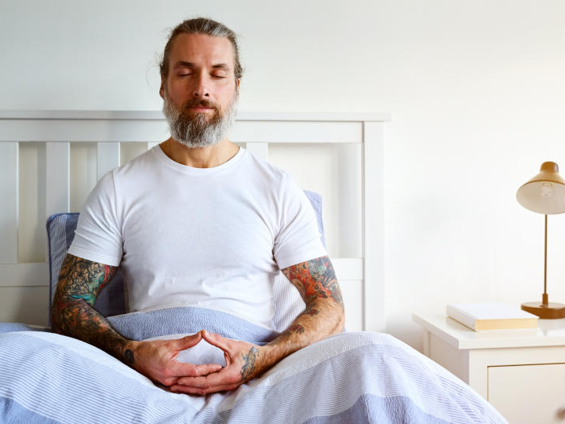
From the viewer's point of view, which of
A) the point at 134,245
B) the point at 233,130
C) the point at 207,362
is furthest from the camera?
the point at 233,130

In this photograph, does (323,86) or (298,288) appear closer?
(298,288)

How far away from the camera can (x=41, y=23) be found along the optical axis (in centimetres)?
153

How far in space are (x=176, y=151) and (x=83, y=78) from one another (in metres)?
0.47

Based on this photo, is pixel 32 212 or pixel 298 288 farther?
pixel 32 212

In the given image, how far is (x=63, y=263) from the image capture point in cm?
120

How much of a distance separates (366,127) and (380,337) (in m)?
0.82

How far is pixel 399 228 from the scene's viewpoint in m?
1.60

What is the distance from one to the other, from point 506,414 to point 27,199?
138 cm

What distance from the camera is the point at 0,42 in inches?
60.0

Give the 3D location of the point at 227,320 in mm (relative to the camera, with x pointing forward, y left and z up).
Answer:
(1022, 105, -207)

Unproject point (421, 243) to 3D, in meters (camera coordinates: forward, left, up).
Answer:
(1.60, -0.42, -0.10)

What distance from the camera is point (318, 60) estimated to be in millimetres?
1581

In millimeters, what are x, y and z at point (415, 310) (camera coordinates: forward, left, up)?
(1611, -406, -300)

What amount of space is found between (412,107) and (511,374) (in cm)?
80

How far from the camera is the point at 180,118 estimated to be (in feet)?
4.08

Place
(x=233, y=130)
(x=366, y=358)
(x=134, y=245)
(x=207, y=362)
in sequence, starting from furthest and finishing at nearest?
(x=233, y=130) → (x=134, y=245) → (x=207, y=362) → (x=366, y=358)

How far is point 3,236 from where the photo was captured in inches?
57.9

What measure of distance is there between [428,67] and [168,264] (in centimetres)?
98

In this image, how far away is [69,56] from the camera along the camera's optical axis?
1536 mm

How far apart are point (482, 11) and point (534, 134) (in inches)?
16.1

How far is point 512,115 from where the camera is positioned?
162 cm

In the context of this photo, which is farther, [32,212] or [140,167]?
[32,212]
